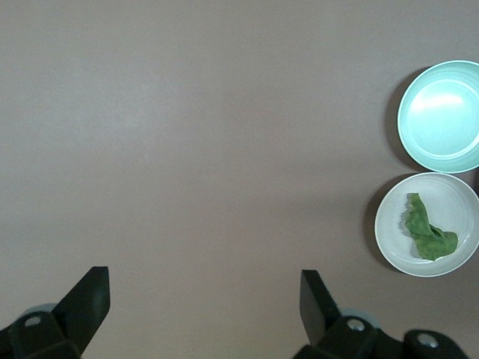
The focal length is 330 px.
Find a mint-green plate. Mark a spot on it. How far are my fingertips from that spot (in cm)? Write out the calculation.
Where the fingertips would meet: pixel (205, 285), depth ≈ 16.4 cm
Mint-green plate: pixel (445, 105), depth ≈ 58.3 cm
Ahead = object depth − fingertip depth = 58.3 − 16.4 = 41.9 cm
Right of the fingertips ≈ 40.9 cm
Down from the fingertips ≈ -16.7 cm
Straight-line distance = √(ahead² + right² + down²) = √(41.9² + 40.9² + (-16.7)²) = 60.9 cm
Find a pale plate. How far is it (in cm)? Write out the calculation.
Location: (453, 205)
Edge pixels: (429, 173), (429, 276)
Apparent span = 276 − 173 = 103 px
Physical span ≈ 19.5 cm
Depth = focal length × physical span ÷ apparent span = 330 × 19.5 ÷ 103 = 62.5 cm
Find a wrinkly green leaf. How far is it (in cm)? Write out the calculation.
Location: (434, 243)
Edge pixels: (408, 213), (447, 254)
Apparent span = √((447 − 408)² + (254 − 213)²) = 57 px
Physical span ≈ 10.5 cm
Depth = focal length × physical span ÷ apparent span = 330 × 10.5 ÷ 57 = 60.8 cm
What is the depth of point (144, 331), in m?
0.649
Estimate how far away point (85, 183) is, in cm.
62.1
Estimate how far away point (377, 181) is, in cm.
60.8
